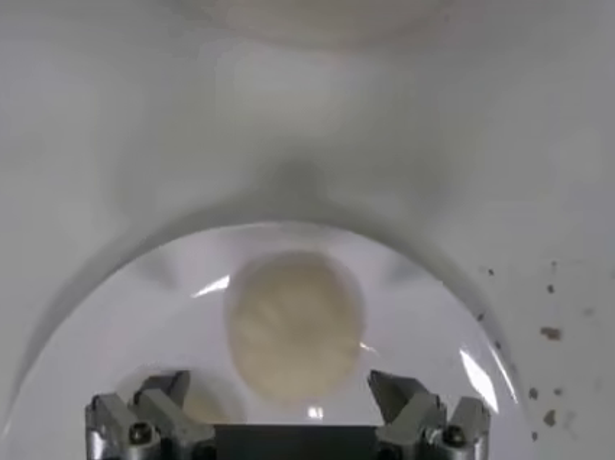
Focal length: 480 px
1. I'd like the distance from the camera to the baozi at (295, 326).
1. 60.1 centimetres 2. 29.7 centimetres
2
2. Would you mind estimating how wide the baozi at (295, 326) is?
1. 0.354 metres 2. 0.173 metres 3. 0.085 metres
3
